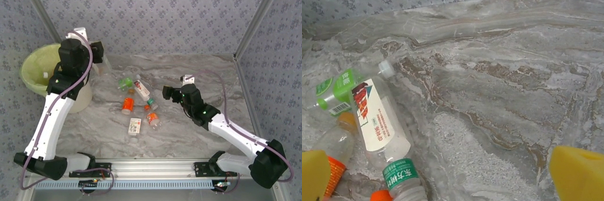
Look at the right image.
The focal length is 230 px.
Operator: Gripper-to-small green-labelled bottle at pixel <402, 180> alignment offset, please. In centimeters, please.
Robot: left by 4.2 / down by 15.7
Operator: In the approach direction, what's the distance between the fingertips and the white-and-red bottle at pixel <375, 120>, in centimeters? Leave out the unit.
Robot: 18.4
Operator: How far must the jaws travel forward to reach the level of the small green-labelled bottle at pixel <402, 180>, in centimeters? Leave out the unit.
Robot: 11.8
Operator: The white-and-red bottle at pixel <375, 120> sideways from the fingers: how far, in centimeters?
Robot: left by 8.4
